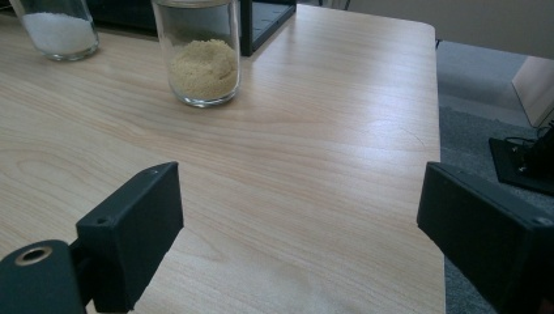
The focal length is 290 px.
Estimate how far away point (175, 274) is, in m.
0.13
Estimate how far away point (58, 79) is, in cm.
26.4
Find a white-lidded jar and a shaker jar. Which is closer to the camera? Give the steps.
White-lidded jar: pixel (56, 20), depth ≈ 26.4 cm
Shaker jar: pixel (196, 25), depth ≈ 19.2 cm
Compare the depths: 19.2 < 26.4
Closer: shaker jar
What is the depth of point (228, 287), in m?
0.13
